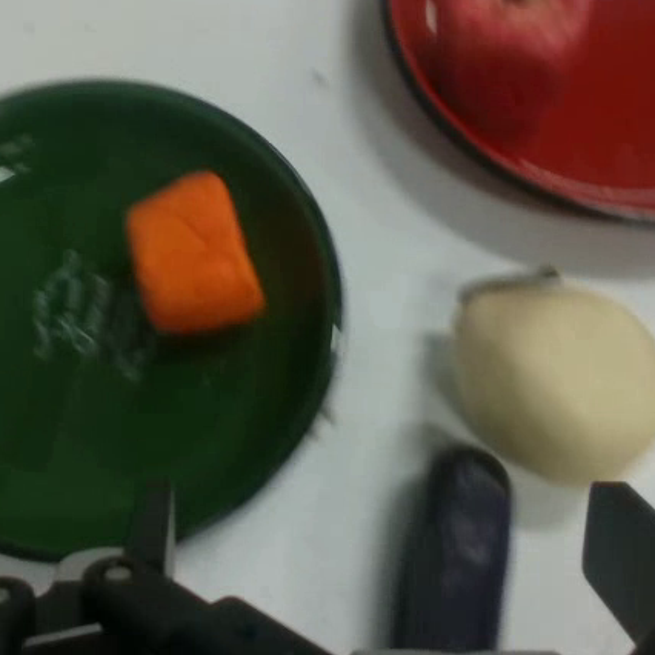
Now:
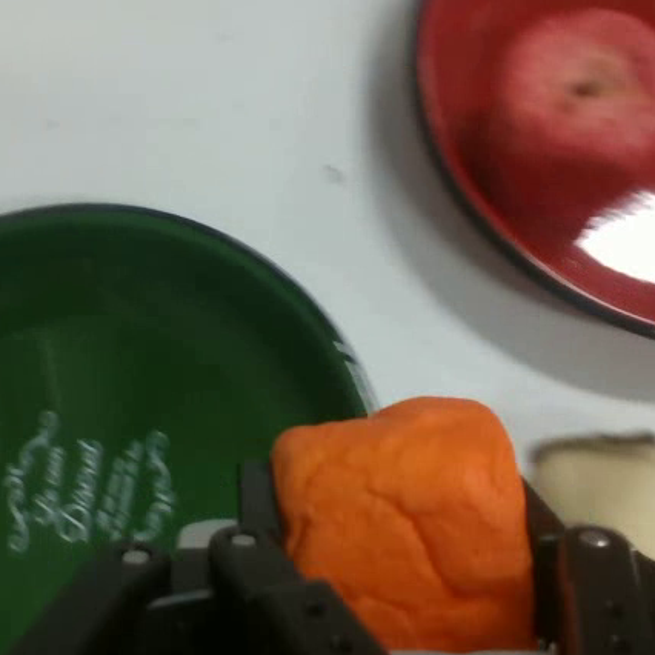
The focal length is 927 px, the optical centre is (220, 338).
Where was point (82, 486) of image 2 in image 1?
[95, 311]
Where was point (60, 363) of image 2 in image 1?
[83, 214]
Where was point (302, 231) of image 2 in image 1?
[288, 122]
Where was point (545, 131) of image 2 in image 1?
[483, 32]
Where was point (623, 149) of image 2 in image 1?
[544, 48]
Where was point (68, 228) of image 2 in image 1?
[95, 102]
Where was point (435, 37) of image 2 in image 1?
out of view
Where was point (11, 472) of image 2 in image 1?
[38, 295]
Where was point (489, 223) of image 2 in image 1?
[437, 111]
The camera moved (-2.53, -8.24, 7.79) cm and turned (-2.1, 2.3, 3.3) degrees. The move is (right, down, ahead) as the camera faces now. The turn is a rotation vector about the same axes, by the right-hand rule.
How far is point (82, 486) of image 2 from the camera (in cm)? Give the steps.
In image 1: (95, 311)
Lens distortion: small
Without the rotation = (95, 311) rotated by (2.1, -2.3, -3.3) degrees = (54, 285)
Parallax in y = 285 - 486 = -201 px
Pixels from centre = 285 - 338 = -53 px
Depth = (focal length * move down - pixels from centre * move ahead) / parallax = (927 * (-8.24) - (-53) * 7.79) / (-201) = (-7638.48 - (-412.87)) / (-201) = -7225.61 / (-201) = 35.9 cm
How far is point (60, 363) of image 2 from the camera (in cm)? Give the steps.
In image 1: (83, 214)
Lens distortion: small
Without the rotation = (83, 214) rotated by (2.1, -2.3, -3.3) degrees = (36, 188)
Parallax in y = 188 - 363 = -175 px
Pixels from centre = 188 - 338 = -150 px
Depth = (focal length * move down - pixels from centre * move ahead) / parallax = (927 * (-8.24) - (-150) * 7.79) / (-175) = (-7638.48 - (-1168.5)) / (-175) = -6469.98 / (-175) = 37.0 cm
